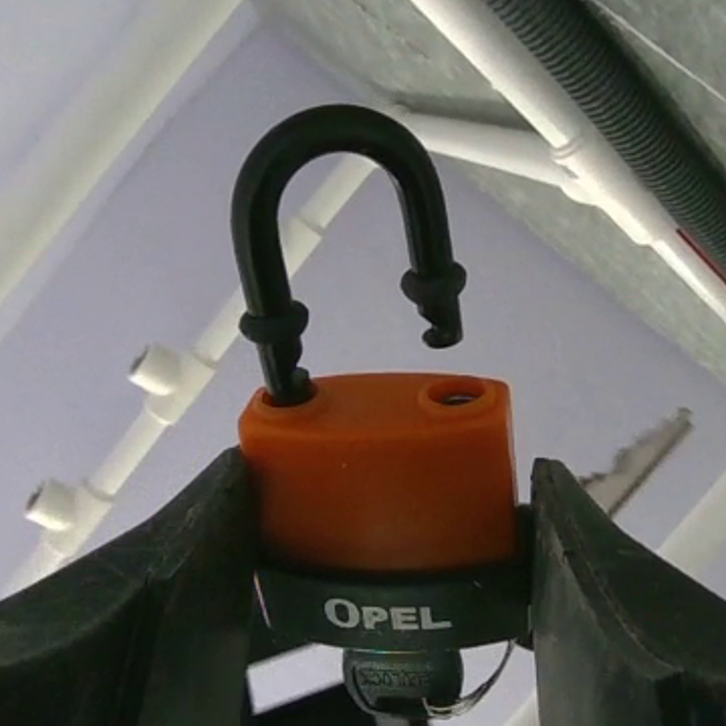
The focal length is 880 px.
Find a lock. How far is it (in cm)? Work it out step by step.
Position in the image: (378, 448)
Opposite edges: (239, 428), (510, 395)
Span in the image = √((510 − 239)² + (428 − 395)²) = 273 px
Real span ≈ 4.2 cm
Distance = focal length × real span ÷ span in the image = 880 × 4.2 ÷ 273 = 13.5 cm
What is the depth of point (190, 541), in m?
0.099
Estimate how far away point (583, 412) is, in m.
0.834
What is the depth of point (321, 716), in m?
0.281
